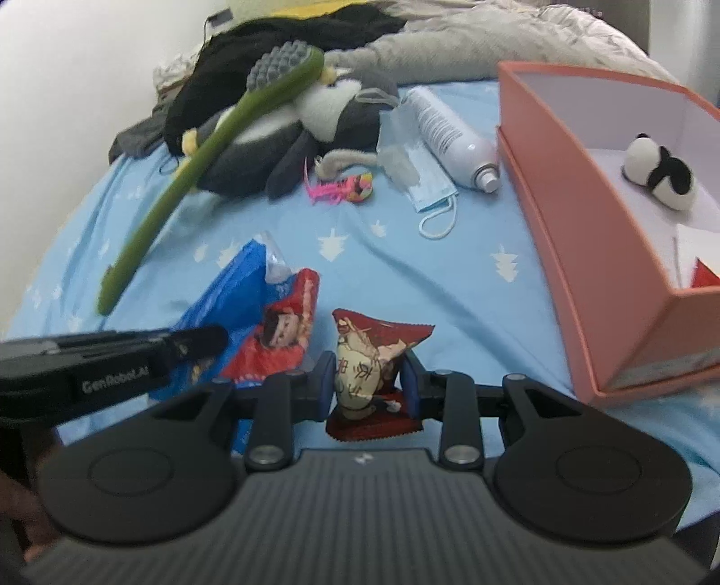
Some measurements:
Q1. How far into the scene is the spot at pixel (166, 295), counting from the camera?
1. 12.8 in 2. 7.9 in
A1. 1

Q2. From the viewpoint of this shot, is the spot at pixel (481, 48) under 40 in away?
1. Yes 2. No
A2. 1

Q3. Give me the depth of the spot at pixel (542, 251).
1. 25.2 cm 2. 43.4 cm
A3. 1

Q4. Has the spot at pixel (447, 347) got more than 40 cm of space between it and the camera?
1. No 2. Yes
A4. 1

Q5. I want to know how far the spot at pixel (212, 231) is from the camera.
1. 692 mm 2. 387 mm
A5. 2

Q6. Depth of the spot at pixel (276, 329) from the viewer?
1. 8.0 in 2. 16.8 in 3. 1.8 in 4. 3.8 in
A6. 1

